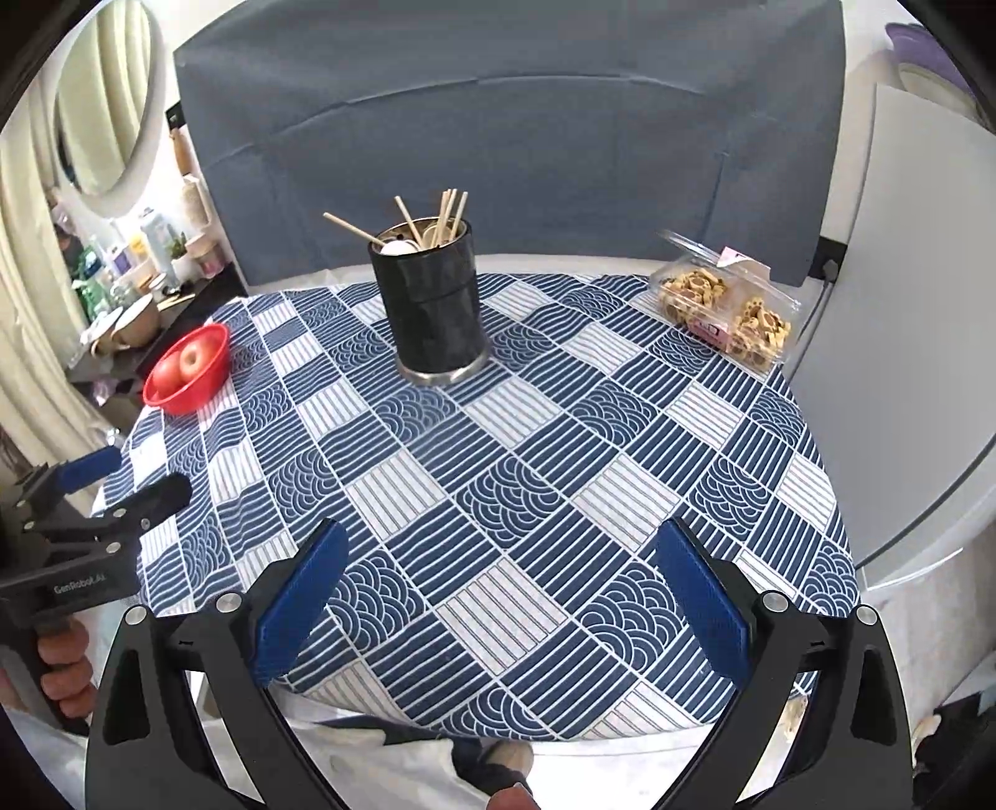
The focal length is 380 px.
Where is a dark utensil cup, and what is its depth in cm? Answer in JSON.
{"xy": [430, 296], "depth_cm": 35.2}
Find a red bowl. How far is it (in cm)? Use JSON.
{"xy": [198, 392], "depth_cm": 41.8}
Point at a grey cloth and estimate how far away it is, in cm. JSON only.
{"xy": [589, 124], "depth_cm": 42.3}
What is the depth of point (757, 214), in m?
0.464
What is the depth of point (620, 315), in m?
0.496
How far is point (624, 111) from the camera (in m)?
0.396
